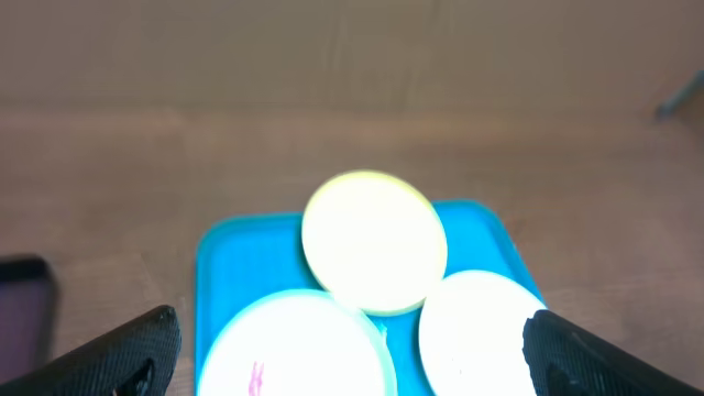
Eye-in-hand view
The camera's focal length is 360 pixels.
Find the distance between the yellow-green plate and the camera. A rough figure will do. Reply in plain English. That's 47 centimeters.
